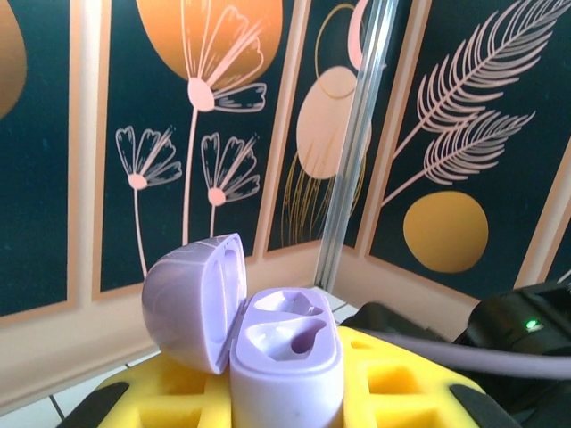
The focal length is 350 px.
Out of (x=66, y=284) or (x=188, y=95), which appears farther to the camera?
(x=188, y=95)

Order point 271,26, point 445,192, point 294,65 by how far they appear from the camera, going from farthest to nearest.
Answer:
point 445,192 → point 294,65 → point 271,26

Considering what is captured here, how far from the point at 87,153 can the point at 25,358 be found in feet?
0.914

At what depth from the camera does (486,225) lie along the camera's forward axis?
27.83 inches

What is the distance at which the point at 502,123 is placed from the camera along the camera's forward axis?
26.43 inches

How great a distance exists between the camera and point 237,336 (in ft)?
0.232

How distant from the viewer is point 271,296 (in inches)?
3.44

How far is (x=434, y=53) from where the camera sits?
2.423ft

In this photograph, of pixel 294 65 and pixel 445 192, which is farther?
pixel 445 192

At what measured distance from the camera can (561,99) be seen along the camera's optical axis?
2.000 ft

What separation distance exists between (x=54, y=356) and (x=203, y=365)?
21.40 inches

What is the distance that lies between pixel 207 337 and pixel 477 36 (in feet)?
2.704

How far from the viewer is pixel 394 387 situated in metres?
0.070

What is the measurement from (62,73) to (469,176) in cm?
71.4

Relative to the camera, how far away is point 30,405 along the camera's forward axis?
17.32 inches

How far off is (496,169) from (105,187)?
0.692 metres

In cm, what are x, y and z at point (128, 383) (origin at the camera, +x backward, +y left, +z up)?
(-6.4, 2.9, -3.1)

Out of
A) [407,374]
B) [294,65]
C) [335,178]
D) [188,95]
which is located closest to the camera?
[407,374]

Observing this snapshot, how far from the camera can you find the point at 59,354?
486mm

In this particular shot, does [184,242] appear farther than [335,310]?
No

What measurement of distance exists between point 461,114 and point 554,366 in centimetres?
64.9

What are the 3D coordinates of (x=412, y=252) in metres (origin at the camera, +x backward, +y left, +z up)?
(-0.812, -0.297, -0.085)

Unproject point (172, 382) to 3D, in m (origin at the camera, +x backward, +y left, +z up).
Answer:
(-0.066, 0.021, -0.031)
